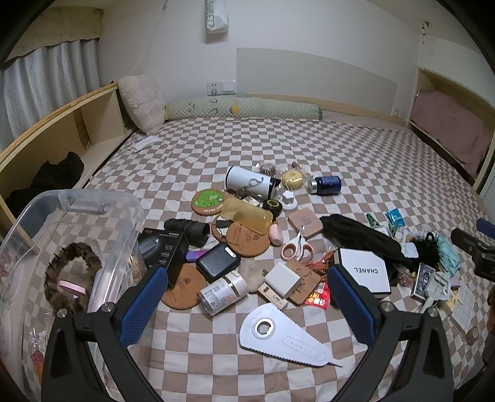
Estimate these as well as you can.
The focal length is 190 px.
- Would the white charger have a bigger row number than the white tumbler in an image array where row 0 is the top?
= yes
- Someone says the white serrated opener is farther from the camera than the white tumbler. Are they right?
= no
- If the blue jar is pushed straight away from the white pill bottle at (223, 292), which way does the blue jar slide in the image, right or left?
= right
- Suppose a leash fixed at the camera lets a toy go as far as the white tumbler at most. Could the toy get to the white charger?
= yes
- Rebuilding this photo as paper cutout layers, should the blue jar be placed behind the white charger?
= yes
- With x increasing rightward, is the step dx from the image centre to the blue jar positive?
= yes
